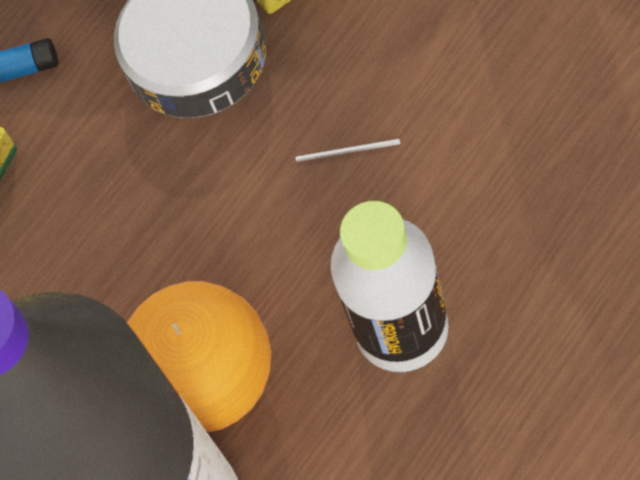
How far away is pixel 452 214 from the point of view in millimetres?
909

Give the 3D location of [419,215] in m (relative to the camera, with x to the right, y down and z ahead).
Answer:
(0.055, -0.014, 0.912)

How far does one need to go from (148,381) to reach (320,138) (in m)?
0.326

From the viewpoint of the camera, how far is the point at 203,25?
0.943 m

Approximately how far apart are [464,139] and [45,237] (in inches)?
9.65

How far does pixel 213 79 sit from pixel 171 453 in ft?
1.010

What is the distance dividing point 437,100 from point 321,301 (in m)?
0.137

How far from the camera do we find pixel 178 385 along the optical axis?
2.696ft

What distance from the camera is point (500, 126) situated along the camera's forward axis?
36.50 inches

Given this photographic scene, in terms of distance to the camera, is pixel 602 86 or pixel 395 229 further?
pixel 602 86

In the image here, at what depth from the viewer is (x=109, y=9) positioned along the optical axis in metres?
1.000

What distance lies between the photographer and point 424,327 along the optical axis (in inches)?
32.84

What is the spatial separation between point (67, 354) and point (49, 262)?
1.092 ft

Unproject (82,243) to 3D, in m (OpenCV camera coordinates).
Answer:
(-0.135, 0.002, 0.937)

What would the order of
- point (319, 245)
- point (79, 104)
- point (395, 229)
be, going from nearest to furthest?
point (395, 229), point (319, 245), point (79, 104)

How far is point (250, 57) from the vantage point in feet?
3.077

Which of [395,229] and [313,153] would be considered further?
[313,153]

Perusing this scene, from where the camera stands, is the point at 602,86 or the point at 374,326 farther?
the point at 602,86

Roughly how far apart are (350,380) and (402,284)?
4.21 inches

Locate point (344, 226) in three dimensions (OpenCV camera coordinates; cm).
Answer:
(1.2, -0.6, 77.6)

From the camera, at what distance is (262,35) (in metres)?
0.955

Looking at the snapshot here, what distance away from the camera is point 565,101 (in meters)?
0.927

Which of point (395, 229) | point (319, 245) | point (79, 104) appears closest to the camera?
point (395, 229)
